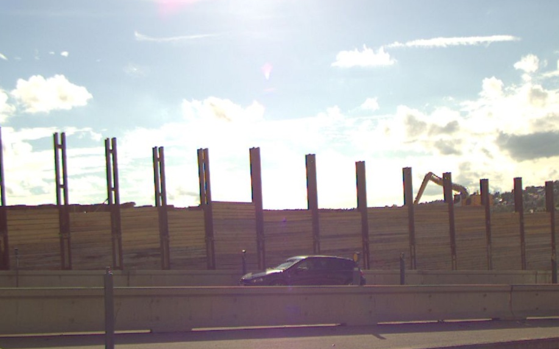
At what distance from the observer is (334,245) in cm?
2913

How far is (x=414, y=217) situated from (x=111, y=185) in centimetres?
1627

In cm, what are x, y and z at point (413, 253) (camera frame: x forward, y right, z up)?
(3185, 716, -410)

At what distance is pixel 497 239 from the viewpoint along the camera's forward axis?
35.5 m

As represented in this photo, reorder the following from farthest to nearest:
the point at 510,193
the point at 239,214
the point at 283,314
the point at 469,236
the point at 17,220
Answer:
the point at 510,193, the point at 469,236, the point at 239,214, the point at 17,220, the point at 283,314

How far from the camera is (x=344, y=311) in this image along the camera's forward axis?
1231 centimetres

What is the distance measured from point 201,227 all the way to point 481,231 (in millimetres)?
17789

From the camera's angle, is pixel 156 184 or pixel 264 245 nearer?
pixel 156 184

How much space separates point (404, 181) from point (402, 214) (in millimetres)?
1712

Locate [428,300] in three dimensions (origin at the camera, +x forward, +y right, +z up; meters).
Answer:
(13.10, 3.31, -2.70)

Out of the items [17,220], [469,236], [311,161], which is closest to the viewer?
[17,220]

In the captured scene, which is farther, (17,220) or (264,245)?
(264,245)

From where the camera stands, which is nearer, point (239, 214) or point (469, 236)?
point (239, 214)

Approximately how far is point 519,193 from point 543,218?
289cm

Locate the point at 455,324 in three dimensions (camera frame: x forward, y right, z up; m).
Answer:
(11.83, 3.57, -2.92)

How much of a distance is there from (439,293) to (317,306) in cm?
303

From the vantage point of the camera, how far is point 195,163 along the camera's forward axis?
26.0m

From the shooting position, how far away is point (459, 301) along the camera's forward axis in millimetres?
13414

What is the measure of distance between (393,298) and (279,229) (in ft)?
49.2

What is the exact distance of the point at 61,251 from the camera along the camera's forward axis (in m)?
22.4

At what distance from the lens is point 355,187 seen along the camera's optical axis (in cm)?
3044

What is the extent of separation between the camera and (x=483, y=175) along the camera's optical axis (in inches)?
1395

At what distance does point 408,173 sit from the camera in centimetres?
3219
